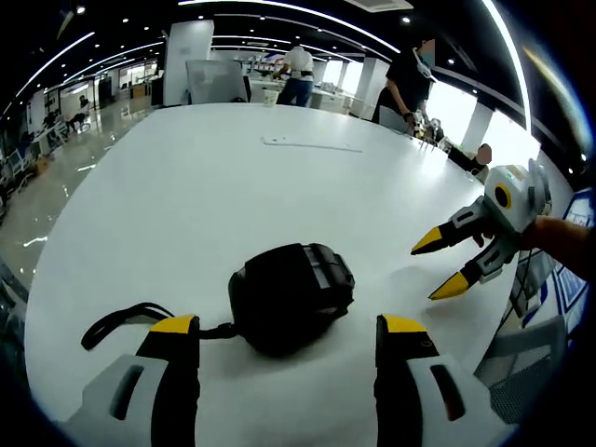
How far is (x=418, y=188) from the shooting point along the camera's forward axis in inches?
19.12

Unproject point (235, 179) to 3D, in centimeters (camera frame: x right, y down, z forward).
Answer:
(-10.4, -8.4, 32.4)

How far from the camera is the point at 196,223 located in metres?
0.237

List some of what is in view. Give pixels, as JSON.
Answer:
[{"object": "black strap", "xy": [116, 321]}]

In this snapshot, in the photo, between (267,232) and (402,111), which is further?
(402,111)

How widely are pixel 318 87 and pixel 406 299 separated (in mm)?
5518

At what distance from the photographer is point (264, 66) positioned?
4176mm

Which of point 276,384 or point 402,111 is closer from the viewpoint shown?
point 276,384

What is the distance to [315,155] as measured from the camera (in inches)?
18.20

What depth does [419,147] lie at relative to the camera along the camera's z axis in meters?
1.044

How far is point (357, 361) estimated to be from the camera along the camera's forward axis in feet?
0.495

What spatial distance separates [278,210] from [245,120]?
51.2 centimetres

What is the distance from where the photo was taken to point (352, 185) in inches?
15.27

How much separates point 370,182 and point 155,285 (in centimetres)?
44.5

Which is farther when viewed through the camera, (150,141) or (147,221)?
(150,141)

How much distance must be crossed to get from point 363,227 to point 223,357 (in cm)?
25.7

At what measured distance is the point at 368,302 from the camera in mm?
201

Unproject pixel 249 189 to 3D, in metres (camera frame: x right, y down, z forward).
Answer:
(-0.074, -0.062, 0.309)
